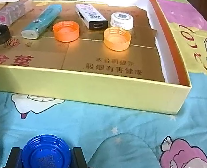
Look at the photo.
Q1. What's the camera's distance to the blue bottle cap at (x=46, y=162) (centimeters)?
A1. 11.2cm

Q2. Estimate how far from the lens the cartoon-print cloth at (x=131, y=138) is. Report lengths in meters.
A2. 0.142m

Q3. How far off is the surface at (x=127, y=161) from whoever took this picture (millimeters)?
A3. 129mm

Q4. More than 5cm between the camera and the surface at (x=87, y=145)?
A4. yes

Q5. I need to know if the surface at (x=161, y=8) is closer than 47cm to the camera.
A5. yes

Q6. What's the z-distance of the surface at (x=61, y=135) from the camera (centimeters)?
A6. 13.8cm

